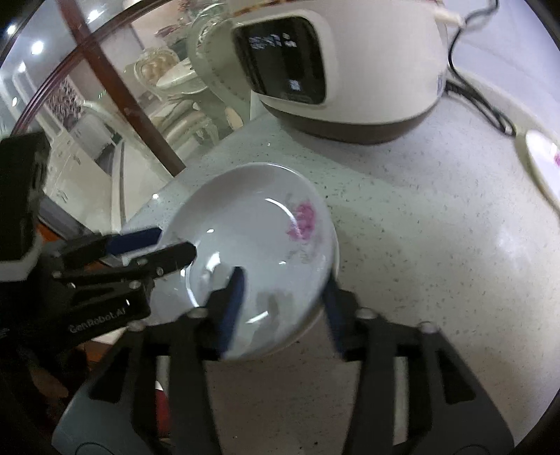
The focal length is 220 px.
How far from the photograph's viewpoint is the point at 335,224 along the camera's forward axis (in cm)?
17.0

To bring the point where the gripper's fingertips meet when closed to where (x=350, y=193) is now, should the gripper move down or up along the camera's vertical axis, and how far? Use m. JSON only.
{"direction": "up", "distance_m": 0.064}

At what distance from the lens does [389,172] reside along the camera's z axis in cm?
18.2

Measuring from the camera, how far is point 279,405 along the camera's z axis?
0.111 meters

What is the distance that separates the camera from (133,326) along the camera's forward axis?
0.063 metres

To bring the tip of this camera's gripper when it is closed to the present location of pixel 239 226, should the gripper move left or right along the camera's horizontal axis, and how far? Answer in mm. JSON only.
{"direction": "left", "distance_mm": 32}

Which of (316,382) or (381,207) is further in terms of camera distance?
(381,207)

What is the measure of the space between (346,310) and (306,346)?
72 millimetres

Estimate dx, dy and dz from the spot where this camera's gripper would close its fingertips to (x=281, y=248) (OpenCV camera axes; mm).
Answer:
(-1, -22, 10)

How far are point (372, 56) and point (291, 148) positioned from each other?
0.138 meters

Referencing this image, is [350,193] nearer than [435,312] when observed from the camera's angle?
No

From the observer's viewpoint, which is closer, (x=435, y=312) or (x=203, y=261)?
(x=435, y=312)

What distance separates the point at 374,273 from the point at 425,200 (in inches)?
3.29

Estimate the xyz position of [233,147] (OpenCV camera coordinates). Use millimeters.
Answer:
(-62, -102, 266)

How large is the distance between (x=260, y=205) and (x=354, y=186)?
8.8 cm

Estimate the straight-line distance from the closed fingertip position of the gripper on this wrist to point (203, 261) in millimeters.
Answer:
70

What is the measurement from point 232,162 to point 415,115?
0.208m

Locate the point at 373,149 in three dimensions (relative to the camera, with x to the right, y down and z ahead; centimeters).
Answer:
(9.6, -7.9, 20.0)

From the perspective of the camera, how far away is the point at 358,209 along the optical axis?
17.2cm

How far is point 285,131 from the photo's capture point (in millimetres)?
254

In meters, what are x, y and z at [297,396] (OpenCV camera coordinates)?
(0.011, 0.116, 0.113)

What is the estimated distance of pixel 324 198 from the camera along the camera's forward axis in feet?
0.612

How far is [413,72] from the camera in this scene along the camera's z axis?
123mm

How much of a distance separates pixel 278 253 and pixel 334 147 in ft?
0.460

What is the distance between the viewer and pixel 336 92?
15.2cm
